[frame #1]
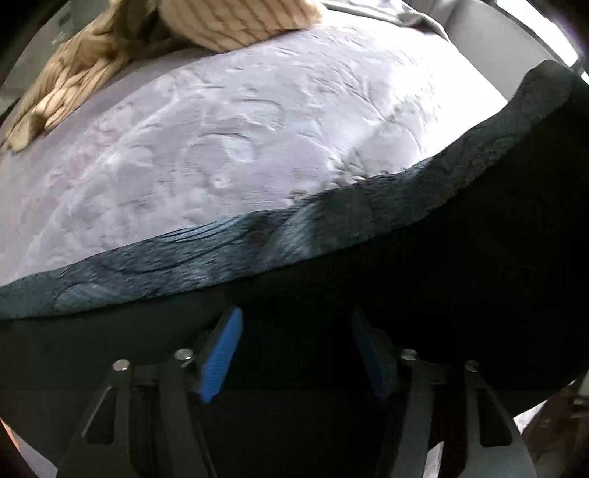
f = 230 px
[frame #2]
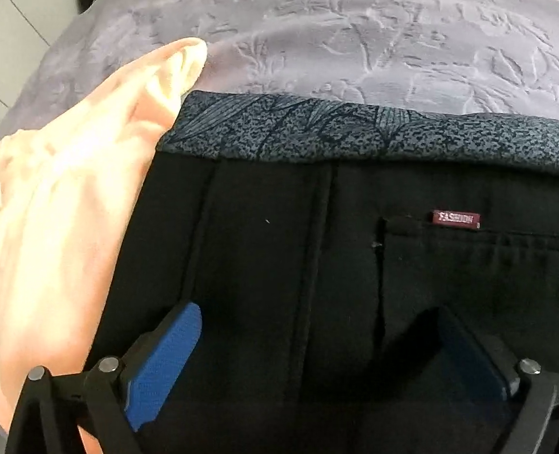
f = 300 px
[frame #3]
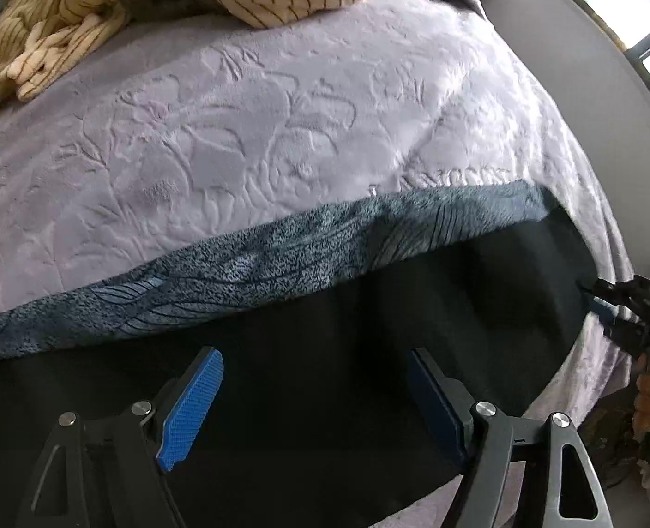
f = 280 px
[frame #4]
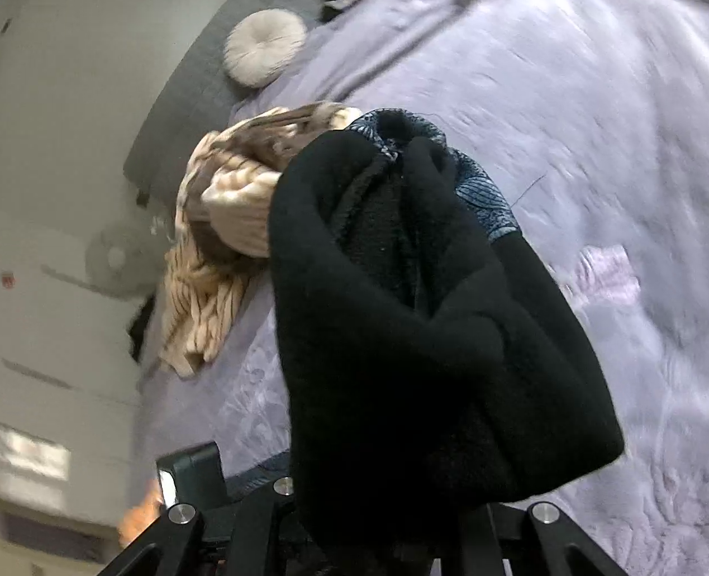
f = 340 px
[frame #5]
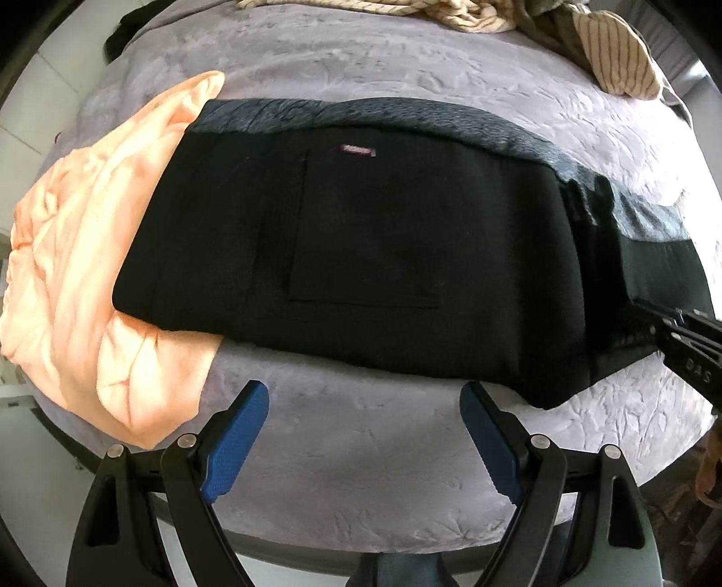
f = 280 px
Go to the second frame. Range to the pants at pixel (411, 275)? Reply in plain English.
Close to 11.5 cm.
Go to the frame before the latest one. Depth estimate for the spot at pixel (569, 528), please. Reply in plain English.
About 5.3 cm from the camera.
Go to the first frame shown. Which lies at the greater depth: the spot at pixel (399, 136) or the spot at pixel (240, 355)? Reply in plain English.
The spot at pixel (399, 136) sits farther back.
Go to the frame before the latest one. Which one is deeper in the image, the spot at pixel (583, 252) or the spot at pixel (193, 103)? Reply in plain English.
The spot at pixel (193, 103), by depth.
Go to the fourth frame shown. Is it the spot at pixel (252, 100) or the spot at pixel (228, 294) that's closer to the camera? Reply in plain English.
That's the spot at pixel (228, 294).
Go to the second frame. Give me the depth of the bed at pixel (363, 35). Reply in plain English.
I'd say 17.3 cm.
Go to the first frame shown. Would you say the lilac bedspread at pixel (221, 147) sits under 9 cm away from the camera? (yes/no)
No.
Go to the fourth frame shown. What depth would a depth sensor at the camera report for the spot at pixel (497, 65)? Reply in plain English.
Approximately 31.2 cm.
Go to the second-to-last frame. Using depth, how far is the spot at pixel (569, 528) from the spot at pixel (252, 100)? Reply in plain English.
Roughly 162.8 cm in a straight line.
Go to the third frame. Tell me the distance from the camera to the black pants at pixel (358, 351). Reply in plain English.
I'd estimate 18.1 cm.
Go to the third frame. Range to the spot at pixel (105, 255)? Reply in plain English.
About 15.2 cm from the camera.
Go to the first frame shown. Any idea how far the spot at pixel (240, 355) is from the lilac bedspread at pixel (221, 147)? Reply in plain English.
Close to 15.1 cm.
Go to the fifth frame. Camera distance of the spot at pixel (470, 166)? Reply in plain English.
Depth: 17.3 cm.
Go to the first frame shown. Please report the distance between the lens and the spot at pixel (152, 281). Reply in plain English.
That's 13.0 cm.
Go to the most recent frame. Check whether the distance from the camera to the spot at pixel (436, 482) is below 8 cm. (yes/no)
No.
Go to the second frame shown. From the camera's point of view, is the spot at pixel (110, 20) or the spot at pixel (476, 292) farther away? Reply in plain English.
The spot at pixel (110, 20) is further.
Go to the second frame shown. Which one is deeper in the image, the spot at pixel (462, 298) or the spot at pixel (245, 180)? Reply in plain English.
The spot at pixel (245, 180) is deeper.
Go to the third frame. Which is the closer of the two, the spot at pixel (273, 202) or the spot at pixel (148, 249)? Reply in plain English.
the spot at pixel (148, 249)
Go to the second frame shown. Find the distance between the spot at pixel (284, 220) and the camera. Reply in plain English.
It's about 13.6 cm away.
